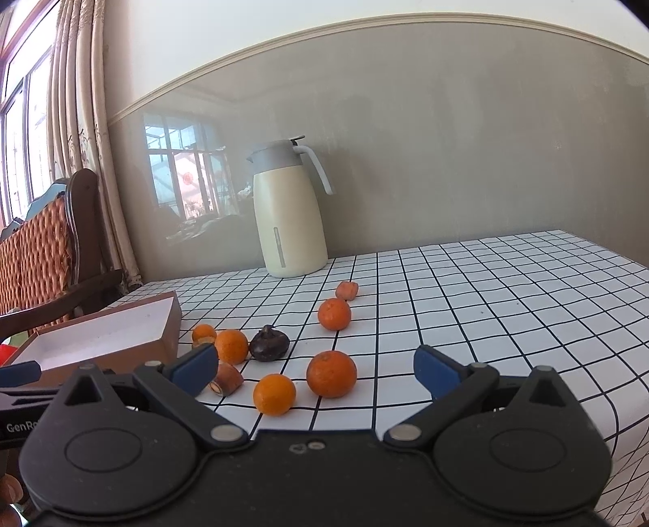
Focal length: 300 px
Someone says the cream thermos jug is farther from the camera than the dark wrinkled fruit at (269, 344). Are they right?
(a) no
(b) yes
b

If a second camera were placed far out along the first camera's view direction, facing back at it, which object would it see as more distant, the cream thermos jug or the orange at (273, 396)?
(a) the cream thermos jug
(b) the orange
b

